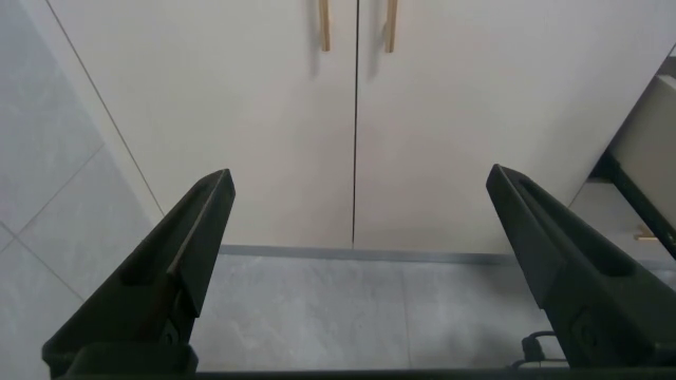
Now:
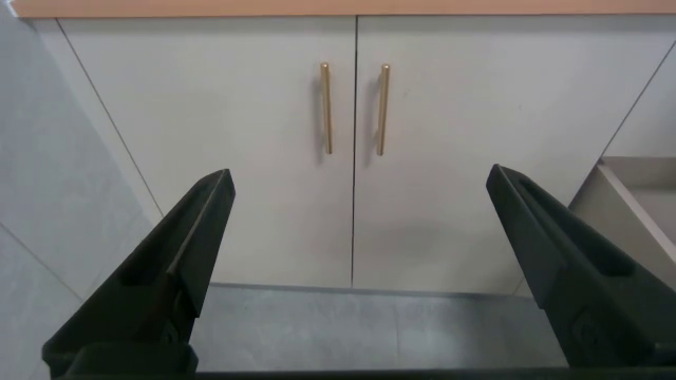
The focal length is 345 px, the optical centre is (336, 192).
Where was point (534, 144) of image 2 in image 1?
[578, 39]
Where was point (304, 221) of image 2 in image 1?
[297, 156]
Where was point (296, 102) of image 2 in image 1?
out of view
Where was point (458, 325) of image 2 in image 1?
[474, 293]
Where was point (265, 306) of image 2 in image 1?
[255, 273]
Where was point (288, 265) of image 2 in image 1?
[280, 218]
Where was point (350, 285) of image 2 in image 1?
[350, 246]
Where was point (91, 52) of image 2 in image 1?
out of view
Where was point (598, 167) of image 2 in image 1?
[656, 78]
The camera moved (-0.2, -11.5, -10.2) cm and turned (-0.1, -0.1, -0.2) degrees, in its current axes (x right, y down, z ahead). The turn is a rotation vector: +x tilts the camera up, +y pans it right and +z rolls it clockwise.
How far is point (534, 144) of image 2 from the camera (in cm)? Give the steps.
Match in image 1: (578, 39)
Lens distortion: small
Corrected for the turn = (578, 39) rotated by (0.1, 0.1, 0.2) degrees = (580, 39)
Parallax in y = 39 - 144 = -105 px
Pixels from centre = 39 - 192 = -153 px
Depth = (focal length * move down - pixels from centre * move ahead) / parallax = (345 * (-11.5) - (-153) * (-10.2)) / (-105) = (-3967.5 - 1560.6) / (-105) = -5528.1 / (-105) = 52.6 cm
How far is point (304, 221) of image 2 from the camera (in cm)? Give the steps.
Match in image 1: (297, 156)
Lens distortion: small
Corrected for the turn = (297, 156) rotated by (0.1, 0.1, 0.2) degrees = (298, 155)
Parallax in y = 155 - 221 = -66 px
Pixels from centre = 155 - 192 = -37 px
Depth = (focal length * move down - pixels from centre * move ahead) / parallax = (345 * (-11.5) - (-37) * (-10.2)) / (-66) = (-3967.5 - 377.4) / (-66) = -4344.9 / (-66) = 65.8 cm
